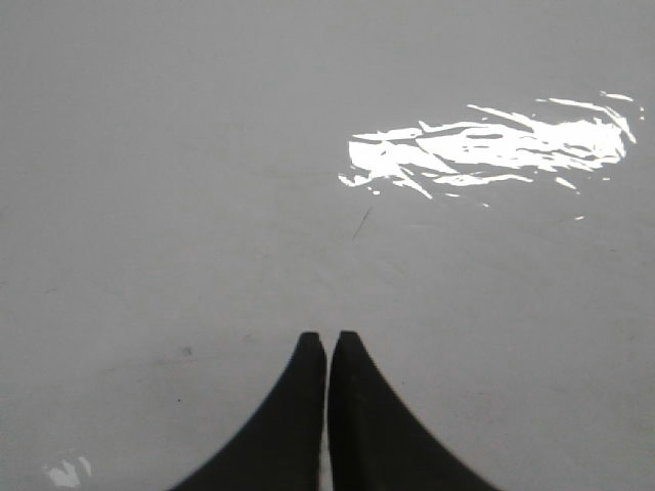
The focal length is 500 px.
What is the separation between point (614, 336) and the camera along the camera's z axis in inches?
7.34

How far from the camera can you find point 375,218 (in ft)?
0.687

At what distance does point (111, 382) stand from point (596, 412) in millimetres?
177

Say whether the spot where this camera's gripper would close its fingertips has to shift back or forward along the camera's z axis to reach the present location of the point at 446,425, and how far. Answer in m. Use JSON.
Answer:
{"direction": "forward", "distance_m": 0.064}

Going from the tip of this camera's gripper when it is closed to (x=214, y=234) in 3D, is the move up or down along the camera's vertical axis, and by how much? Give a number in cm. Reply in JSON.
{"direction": "up", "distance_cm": 2.9}

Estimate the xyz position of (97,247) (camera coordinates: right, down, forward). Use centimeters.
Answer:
(-9.6, 0.9, 21.2)

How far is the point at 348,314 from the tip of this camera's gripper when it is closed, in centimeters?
8.1

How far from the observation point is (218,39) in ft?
0.791

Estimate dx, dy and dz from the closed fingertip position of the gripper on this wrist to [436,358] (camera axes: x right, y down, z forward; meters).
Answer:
(0.041, 0.017, 0.072)

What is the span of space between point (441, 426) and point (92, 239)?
0.157 meters

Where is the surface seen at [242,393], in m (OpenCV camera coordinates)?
(-0.032, 0.063, 0.190)

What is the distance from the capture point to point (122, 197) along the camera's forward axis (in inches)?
8.63

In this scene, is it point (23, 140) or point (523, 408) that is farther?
point (23, 140)

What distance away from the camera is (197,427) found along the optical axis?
0.613ft

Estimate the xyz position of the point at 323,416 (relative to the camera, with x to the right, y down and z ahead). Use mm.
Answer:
(-1, 37, 97)

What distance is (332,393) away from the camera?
97mm

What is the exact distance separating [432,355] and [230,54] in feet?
0.532

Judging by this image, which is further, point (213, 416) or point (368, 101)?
point (368, 101)

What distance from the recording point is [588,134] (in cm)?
21.6

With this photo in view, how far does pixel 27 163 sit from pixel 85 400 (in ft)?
0.357

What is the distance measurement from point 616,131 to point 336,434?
0.188m

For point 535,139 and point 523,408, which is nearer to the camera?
point 523,408

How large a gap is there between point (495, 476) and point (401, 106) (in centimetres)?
14.9

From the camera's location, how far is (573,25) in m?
0.235

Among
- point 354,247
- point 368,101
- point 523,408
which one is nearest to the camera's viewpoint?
point 523,408

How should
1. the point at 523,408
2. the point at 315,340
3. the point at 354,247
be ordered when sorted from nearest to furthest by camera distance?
the point at 315,340
the point at 523,408
the point at 354,247

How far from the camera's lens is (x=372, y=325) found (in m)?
0.195
